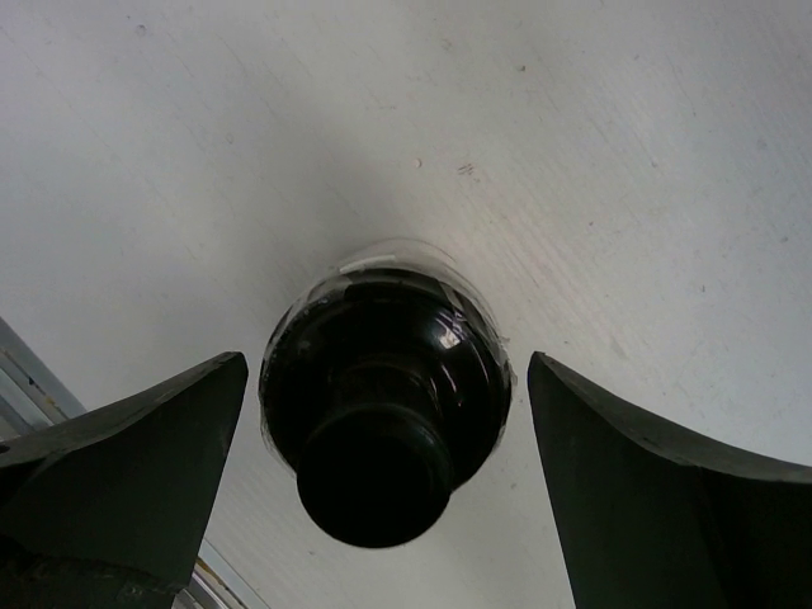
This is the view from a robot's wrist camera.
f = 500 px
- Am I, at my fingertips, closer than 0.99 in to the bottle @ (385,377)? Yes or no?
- no
